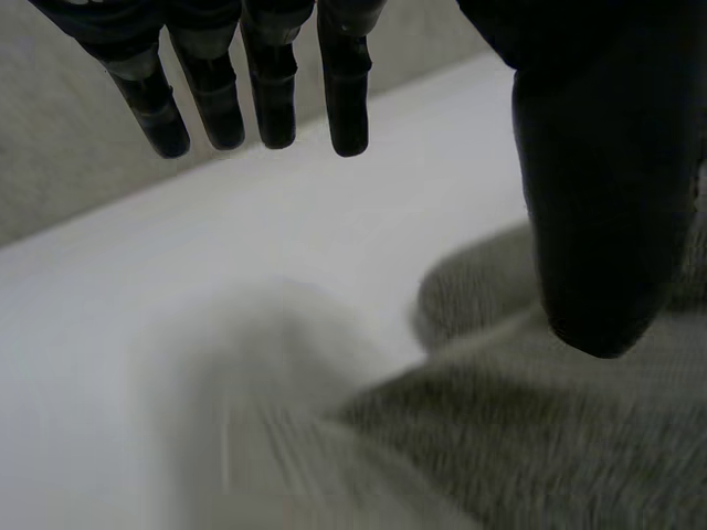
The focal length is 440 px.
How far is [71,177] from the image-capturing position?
52.6cm

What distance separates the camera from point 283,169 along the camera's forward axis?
509 millimetres

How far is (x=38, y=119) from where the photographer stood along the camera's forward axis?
491mm

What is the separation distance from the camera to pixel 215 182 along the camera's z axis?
0.529 metres

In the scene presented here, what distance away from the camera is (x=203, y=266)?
349 mm

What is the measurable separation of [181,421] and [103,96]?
1.529 ft

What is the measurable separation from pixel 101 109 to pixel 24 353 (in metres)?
0.347

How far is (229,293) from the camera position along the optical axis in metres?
0.309

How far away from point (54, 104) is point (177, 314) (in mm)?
369

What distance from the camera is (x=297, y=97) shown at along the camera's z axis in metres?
0.668

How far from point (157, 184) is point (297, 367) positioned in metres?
0.452

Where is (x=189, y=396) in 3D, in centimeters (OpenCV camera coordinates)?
(-9.0, 7.0, 23.5)

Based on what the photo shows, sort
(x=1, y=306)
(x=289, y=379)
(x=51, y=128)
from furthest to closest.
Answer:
(x=51, y=128), (x=1, y=306), (x=289, y=379)

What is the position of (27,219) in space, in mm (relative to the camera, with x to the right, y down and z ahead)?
(-391, -59, 513)

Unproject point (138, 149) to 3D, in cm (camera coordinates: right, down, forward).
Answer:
(-28.1, -15.5, 56.0)

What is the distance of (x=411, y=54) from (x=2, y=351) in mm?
730

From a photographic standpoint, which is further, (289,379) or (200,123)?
(200,123)

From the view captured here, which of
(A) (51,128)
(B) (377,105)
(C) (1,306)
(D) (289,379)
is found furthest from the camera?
(B) (377,105)

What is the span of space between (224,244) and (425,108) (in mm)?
373

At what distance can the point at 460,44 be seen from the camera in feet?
2.725

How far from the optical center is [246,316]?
283mm

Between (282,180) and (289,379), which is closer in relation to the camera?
(289,379)
